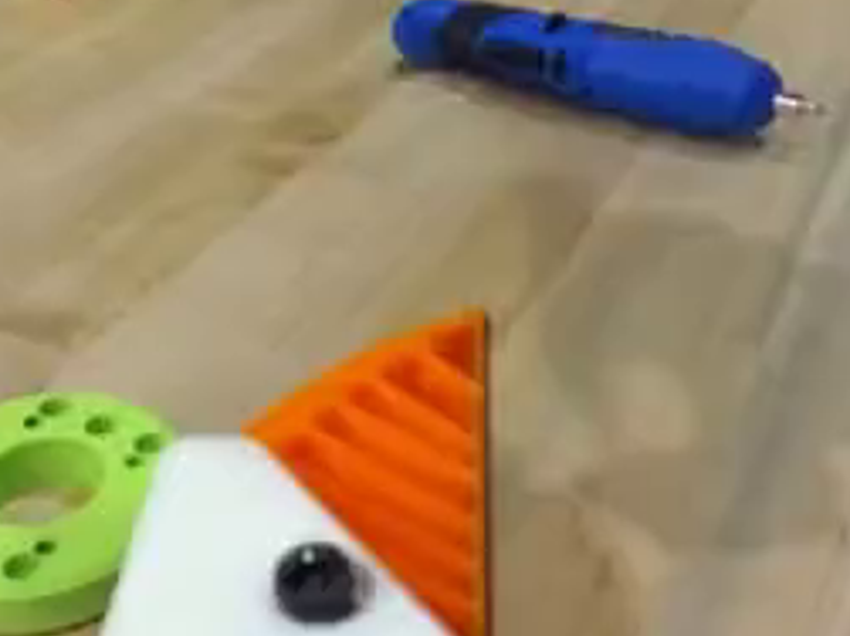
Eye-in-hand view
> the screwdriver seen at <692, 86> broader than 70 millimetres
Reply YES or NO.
NO
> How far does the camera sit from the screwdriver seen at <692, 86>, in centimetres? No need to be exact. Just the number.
59
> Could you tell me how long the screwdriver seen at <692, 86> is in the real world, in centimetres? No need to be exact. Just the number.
22
